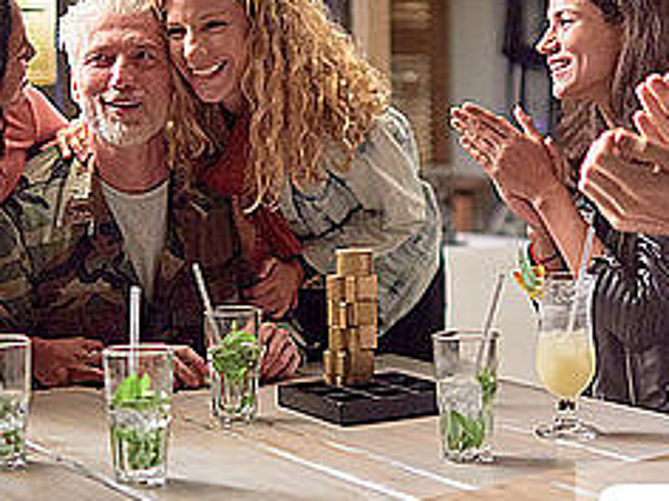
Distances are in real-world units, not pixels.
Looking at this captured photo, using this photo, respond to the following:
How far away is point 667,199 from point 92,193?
1204 millimetres

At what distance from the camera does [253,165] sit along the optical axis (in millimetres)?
2819

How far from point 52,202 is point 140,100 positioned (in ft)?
0.73

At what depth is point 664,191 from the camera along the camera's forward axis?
1.83 m

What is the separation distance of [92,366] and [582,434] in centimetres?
87

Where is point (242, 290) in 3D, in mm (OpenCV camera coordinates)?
(-154, 67, 2827)

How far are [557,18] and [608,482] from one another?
1.53 metres

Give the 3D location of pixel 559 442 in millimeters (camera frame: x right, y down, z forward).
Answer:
(282, 241, 2087)

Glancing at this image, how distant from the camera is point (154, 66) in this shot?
9.20 feet

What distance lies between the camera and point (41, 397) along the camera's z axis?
2.53m

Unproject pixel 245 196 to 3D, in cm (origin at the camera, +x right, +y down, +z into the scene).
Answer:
(-15, -9, 284)

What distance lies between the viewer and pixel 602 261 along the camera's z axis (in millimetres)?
2964

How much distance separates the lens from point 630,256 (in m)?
2.94

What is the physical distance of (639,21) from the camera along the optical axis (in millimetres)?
3025

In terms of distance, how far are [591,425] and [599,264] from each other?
83cm

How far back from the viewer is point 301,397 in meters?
2.35

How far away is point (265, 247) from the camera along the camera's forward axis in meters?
2.88

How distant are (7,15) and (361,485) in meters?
1.31
